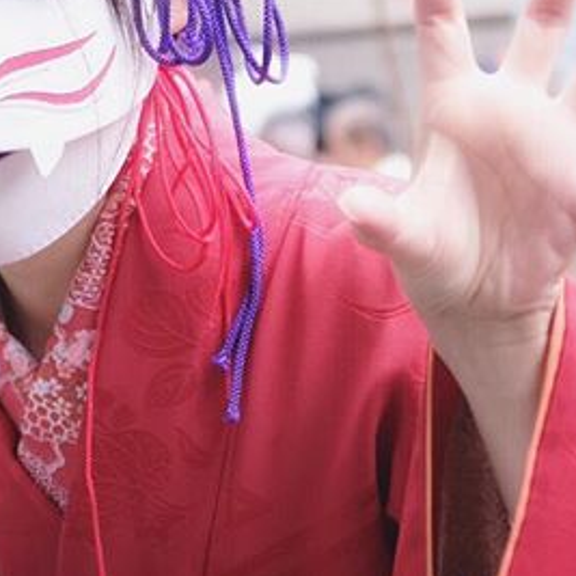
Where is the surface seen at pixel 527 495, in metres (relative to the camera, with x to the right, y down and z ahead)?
(0.18, 0.16, 1.58)

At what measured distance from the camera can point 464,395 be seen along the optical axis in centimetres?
167

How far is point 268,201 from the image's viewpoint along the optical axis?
6.28ft

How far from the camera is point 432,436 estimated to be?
65.6 inches

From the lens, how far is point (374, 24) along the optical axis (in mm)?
15299

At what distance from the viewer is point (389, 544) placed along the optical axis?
184 cm

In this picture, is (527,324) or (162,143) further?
(162,143)

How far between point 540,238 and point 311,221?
37cm

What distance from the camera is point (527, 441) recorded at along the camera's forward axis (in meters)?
1.62

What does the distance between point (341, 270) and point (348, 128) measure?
529 centimetres

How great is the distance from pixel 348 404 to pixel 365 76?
45.7 feet

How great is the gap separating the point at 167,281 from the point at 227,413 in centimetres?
13

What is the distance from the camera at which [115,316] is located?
73.0 inches

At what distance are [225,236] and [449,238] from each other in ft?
1.24

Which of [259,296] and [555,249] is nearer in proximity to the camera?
[555,249]

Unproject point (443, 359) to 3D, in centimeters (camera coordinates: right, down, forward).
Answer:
(12, 6, 165)

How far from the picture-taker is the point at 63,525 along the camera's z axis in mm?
1896

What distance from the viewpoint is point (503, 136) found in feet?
5.06

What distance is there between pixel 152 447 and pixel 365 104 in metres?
5.60

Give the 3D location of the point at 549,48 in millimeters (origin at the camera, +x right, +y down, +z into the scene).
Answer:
(202, -186, 1590)
